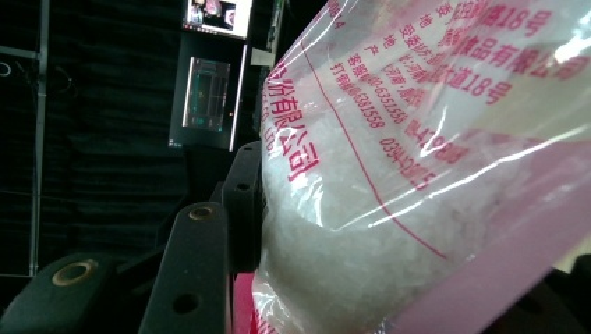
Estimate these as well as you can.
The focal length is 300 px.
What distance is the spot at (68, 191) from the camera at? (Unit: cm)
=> 207.4 centimeters, roughly.
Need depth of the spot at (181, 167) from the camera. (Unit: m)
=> It's about 2.093 meters away.
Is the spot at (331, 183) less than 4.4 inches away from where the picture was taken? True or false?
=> true
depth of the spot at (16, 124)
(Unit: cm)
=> The spot at (16, 124) sits about 194.6 centimeters away.
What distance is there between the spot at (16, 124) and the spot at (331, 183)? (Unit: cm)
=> Approximately 262.4 centimeters.
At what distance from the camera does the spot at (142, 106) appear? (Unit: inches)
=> About 78.2 inches.
